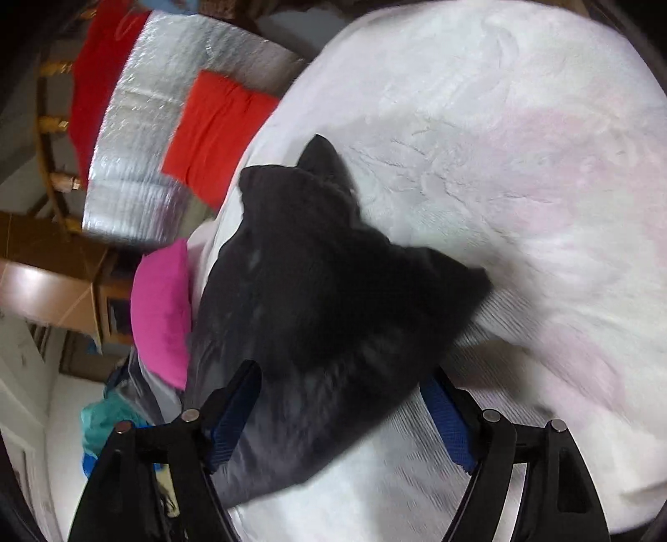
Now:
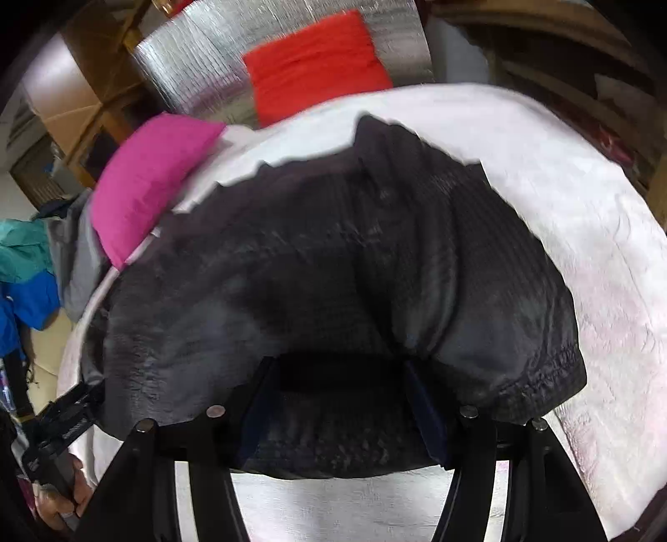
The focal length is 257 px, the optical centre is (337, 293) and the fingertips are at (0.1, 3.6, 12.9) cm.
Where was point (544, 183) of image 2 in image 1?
[402, 83]
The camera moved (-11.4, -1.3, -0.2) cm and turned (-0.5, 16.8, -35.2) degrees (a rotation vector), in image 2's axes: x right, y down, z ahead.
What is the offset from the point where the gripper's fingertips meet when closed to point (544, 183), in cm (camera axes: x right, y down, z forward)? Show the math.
Match in image 1: (402, 83)
Lens distortion: too large to triangulate
Estimated depth ≈ 17.7 cm
Right of the camera ≈ 20.9 cm
Down from the camera ≈ -11.1 cm
Offset = (right, down, depth) − fingertips = (20.9, -11.1, 17.7) − (0.1, 3.6, 12.9) = (20.8, -14.7, 4.8) cm
Would closing now pinch that exact spot? no
